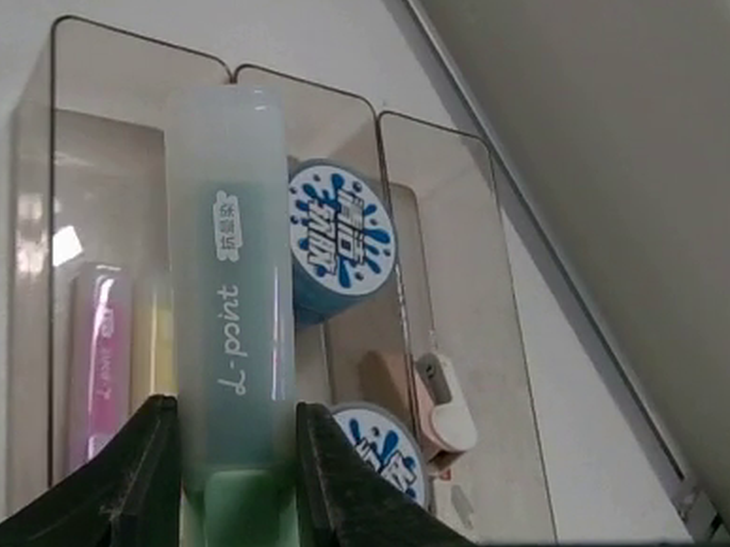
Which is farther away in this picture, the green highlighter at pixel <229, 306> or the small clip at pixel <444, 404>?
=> the small clip
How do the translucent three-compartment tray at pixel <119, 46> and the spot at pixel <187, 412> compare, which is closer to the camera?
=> the spot at pixel <187, 412>
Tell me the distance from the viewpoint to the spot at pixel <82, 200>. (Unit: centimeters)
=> ~32.1 centimeters
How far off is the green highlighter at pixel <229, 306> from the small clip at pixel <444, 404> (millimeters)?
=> ~247 millimeters
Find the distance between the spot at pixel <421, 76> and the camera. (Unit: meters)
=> ~0.510 meters
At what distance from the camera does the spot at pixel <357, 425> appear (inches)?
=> ~11.2 inches
